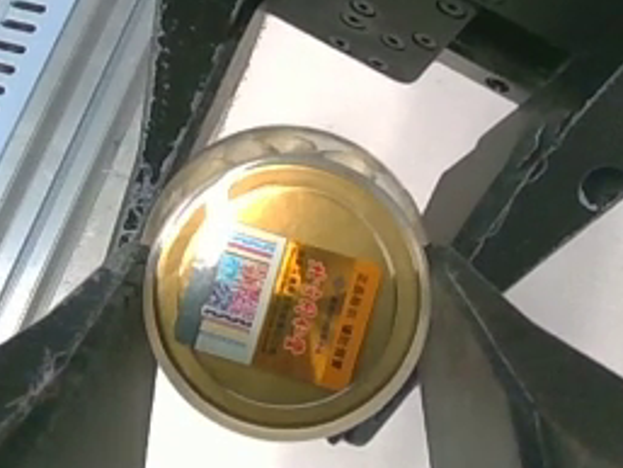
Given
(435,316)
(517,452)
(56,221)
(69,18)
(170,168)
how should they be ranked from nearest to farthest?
(517,452) < (435,316) < (170,168) < (56,221) < (69,18)

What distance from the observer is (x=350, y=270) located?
0.435 feet

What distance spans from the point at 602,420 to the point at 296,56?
0.341 metres

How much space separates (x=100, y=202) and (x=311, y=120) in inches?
3.76

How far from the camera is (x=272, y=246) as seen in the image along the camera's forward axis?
0.431 feet

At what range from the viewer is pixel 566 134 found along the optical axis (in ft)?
0.509

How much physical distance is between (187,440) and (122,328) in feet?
0.838

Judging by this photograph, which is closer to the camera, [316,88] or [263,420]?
[263,420]

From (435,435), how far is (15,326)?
0.939 feet

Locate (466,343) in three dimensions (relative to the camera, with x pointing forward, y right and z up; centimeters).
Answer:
(10.8, 1.8, -1.2)

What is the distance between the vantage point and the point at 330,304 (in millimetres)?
132

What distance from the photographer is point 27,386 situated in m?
0.091

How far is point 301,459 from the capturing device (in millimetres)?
355

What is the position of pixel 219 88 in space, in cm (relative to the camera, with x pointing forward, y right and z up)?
(17.0, -1.7, 2.6)

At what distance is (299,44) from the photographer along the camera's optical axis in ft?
1.348

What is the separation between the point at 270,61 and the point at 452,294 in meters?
0.300

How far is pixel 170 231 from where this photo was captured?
132mm

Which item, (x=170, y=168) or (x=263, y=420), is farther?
(x=170, y=168)

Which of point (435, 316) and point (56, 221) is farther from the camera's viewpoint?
point (56, 221)

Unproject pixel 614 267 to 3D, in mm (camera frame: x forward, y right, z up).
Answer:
(367, 117, -13)

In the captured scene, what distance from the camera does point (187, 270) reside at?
0.432 feet

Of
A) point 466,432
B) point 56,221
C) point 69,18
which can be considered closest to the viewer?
point 466,432

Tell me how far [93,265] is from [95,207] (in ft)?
0.084
